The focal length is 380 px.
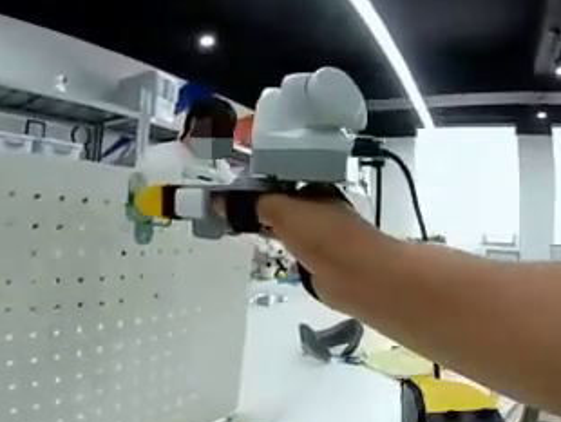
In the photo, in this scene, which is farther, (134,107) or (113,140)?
(113,140)

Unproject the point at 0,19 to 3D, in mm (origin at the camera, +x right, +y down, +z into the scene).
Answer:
(-2022, -1516, 2064)

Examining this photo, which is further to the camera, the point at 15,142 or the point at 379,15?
the point at 379,15

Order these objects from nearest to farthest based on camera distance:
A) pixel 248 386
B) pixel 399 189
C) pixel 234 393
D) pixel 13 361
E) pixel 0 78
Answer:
pixel 13 361 → pixel 234 393 → pixel 248 386 → pixel 0 78 → pixel 399 189

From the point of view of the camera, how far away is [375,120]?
5685 millimetres

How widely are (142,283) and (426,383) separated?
353 millimetres

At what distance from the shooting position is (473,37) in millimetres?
3280

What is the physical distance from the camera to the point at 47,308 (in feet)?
0.962

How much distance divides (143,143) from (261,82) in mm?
2567

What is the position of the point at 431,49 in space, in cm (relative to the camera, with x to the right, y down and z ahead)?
(171.7, -166.7, 364.9)

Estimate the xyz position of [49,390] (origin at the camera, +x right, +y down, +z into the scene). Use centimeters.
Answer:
(-21.2, 17.8, 29.1)

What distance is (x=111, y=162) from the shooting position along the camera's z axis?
2996 mm

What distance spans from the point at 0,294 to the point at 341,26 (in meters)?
3.809

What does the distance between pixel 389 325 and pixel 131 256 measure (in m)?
0.278

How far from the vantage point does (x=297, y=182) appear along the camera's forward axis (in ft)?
0.812

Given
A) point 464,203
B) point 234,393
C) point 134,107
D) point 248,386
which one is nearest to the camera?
point 234,393

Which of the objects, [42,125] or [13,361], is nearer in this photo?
[13,361]

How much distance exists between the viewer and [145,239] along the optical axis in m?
0.398

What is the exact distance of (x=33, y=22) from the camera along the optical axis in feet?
7.606

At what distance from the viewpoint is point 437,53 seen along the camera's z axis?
12.159 ft

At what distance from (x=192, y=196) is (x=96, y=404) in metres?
0.267

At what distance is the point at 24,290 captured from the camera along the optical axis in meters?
0.273

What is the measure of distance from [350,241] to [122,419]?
344 mm
